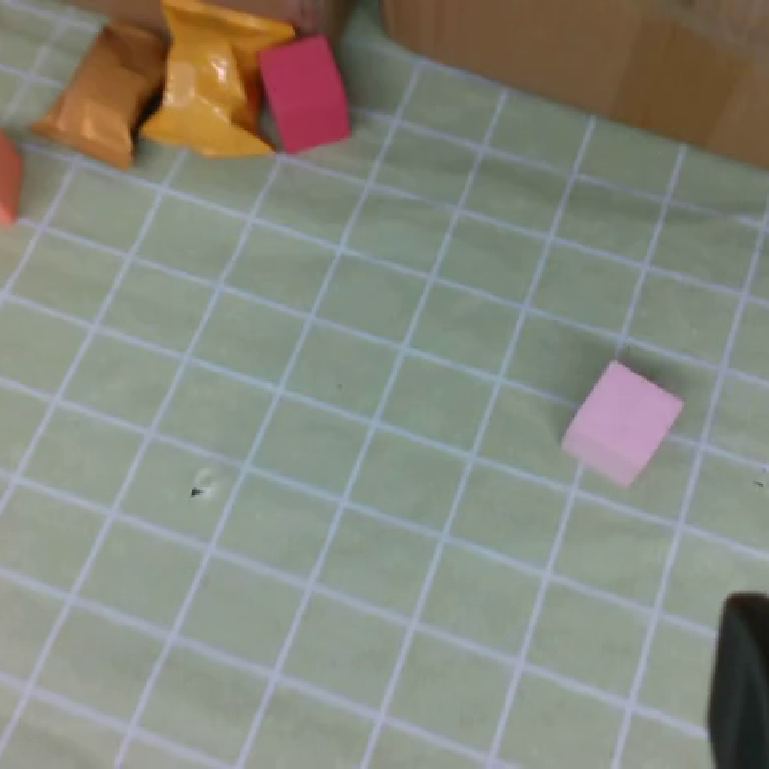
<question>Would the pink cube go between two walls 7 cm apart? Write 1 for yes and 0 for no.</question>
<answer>1</answer>
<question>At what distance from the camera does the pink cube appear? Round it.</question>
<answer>Around 40 cm.</answer>
